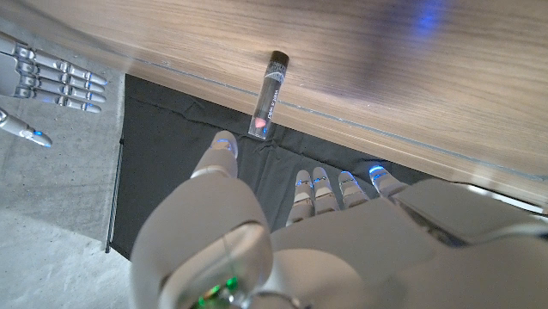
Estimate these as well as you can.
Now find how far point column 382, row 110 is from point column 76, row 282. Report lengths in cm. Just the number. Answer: 147.9
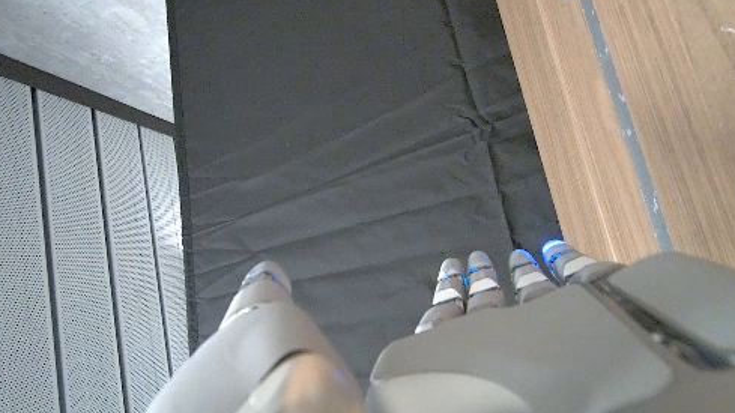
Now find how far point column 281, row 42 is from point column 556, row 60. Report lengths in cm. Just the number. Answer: 68.6
